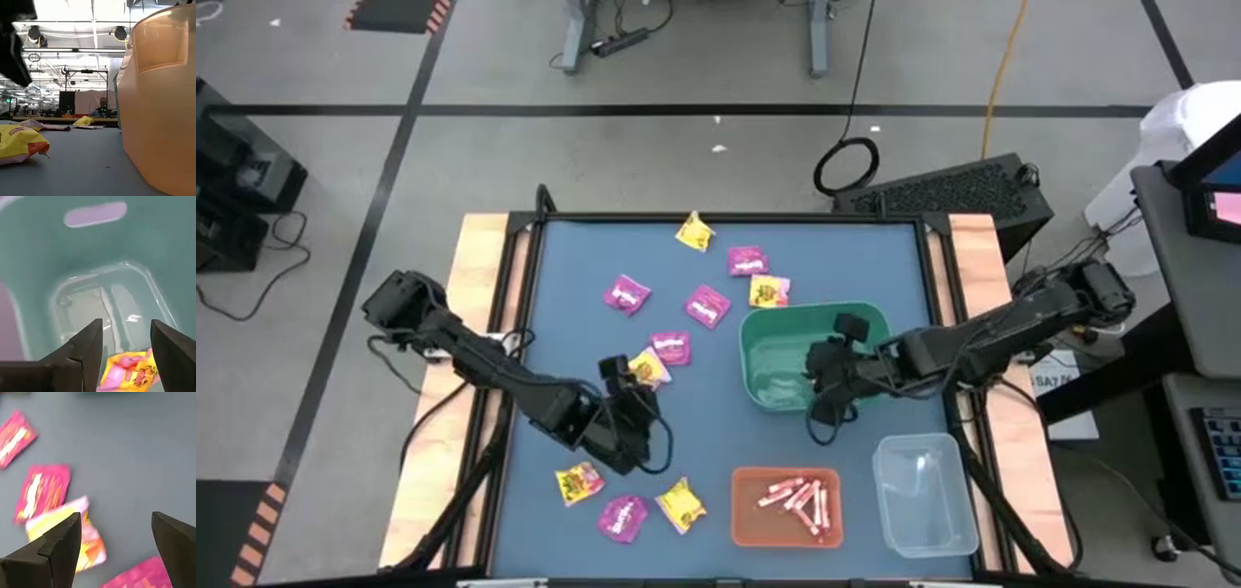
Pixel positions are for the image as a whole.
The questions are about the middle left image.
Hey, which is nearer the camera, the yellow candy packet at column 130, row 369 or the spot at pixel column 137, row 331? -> the yellow candy packet at column 130, row 369
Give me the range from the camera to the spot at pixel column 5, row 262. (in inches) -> 5 inches
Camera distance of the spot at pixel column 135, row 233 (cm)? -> 19 centimeters
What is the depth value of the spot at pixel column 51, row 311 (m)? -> 0.22 meters
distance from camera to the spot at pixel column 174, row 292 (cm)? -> 21 centimeters
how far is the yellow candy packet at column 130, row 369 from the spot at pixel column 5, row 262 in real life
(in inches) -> 6 inches
